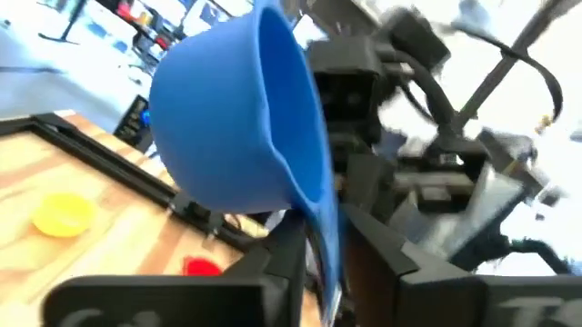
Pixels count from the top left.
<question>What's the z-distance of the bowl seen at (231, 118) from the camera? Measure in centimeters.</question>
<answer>Around 8.4 cm</answer>
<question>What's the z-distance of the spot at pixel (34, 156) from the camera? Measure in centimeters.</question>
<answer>Around 52.9 cm</answer>
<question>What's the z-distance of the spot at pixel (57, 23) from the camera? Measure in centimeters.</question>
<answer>Around 335.2 cm</answer>
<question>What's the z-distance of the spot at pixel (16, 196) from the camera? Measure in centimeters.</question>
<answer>Around 43.8 cm</answer>
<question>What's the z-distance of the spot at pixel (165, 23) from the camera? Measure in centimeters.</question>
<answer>Around 317.0 cm</answer>
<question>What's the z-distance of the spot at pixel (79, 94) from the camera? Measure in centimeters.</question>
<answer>Around 290.2 cm</answer>
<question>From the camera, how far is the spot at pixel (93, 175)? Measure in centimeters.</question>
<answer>Around 59.7 cm</answer>
